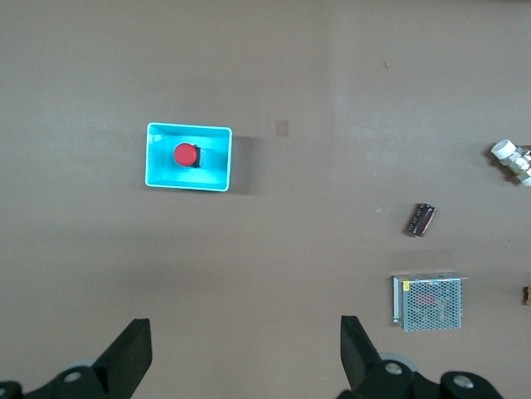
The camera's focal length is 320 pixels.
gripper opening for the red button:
0.039 meters
